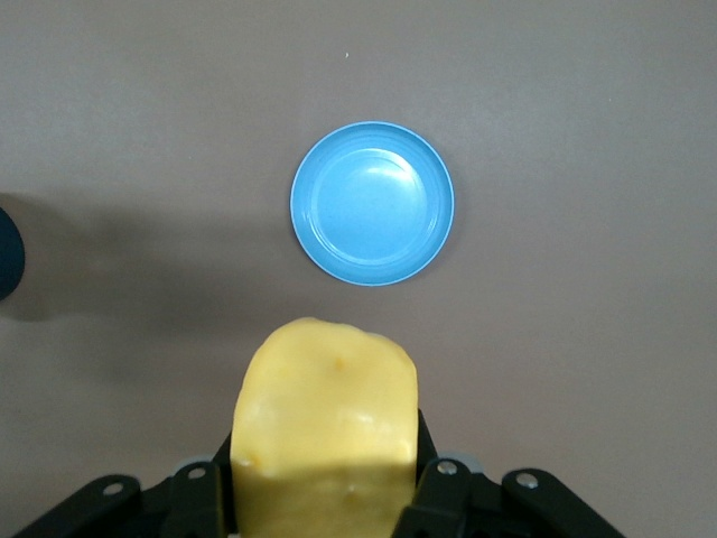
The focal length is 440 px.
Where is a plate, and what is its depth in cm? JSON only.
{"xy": [372, 202], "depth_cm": 53.8}
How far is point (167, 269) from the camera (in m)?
0.576
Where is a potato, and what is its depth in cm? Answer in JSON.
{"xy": [325, 426], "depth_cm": 11.9}
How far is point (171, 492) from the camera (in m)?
0.105
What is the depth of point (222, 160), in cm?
54.2
